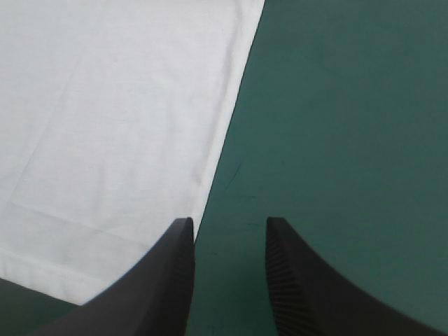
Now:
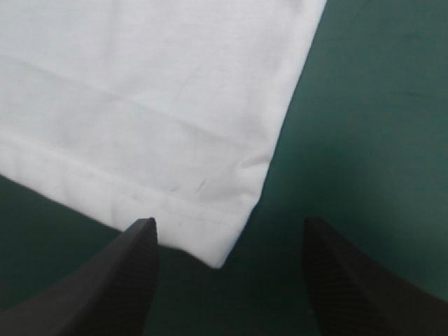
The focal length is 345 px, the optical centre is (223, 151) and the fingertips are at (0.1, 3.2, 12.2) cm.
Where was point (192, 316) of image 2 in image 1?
out of view
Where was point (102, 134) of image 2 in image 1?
[89, 253]
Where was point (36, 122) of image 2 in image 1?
[45, 249]
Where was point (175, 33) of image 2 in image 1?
[136, 194]
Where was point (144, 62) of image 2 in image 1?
[117, 211]
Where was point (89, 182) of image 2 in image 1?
[80, 284]
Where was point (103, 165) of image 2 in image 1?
[89, 273]
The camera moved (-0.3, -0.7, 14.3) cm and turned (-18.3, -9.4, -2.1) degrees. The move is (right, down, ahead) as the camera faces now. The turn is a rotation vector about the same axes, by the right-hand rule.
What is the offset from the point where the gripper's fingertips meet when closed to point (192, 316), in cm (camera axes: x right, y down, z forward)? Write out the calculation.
Same point in image 1: out of view, so can't triangulate
Depth by eye: about 15.4 cm
Right of the camera = (x - centre x) * depth / focal length = (192 - 223) * 15.4 / 345 = -1.4 cm
Down from the camera = (y - centre y) * depth / focal length = (316 - 151) * 15.4 / 345 = 7.4 cm
Offset = (right, down, depth) - fingertips = (-1.4, 7.4, 15.4) - (0.1, 3.2, 12.2) = (-1.5, 4.2, 3.2) cm
Between the fingers? no
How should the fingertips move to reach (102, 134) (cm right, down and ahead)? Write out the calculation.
Same point in image 1: (89, 253)
Lens distortion: small
Corrected for the turn = (89, 253) rotated by (18.3, 9.4, 2.1) degrees = (153, 134)
Shift in x = 153 - 102 = 51 px
Pixels from centre = 153 - 223 = -70 px
Depth = (focal length * move right - pixels from centre * move ahead) / shift = (345 * (-0.3) - (-70) * 14.3) / 51 = (-103.5 - (-1001)) / 51 = 897.5 / 51 = 17.6 cm
Right of the camera = (x - centre x) * depth / focal length = (102 - 223) * 17.6 / 345 = -6.2 cm
Down from the camera = (y - centre y) * depth / focal length = (134 - 151) * 17.6 / 345 = -0.9 cm
Offset = (right, down, depth) - fingertips = (-6.2, -0.9, 17.6) - (0.1, 3.2, 12.2) = (-6.3, -4.1, 5.4) cm
Between the fingers? no
